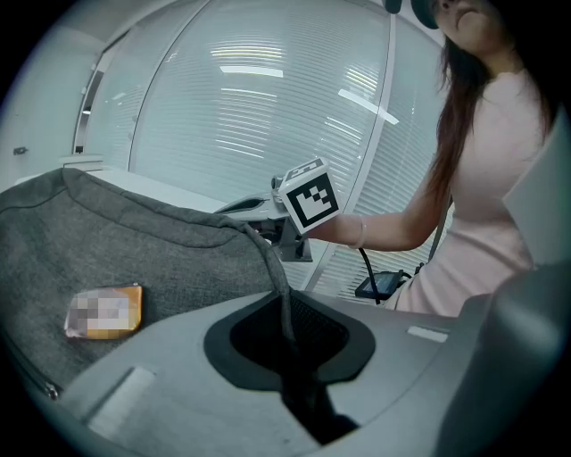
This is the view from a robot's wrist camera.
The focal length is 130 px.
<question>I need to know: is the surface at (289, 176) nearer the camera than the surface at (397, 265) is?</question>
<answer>Yes</answer>
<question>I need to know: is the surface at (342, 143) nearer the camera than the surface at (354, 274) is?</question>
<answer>Yes</answer>
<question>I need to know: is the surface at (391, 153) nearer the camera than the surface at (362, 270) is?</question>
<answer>Yes</answer>
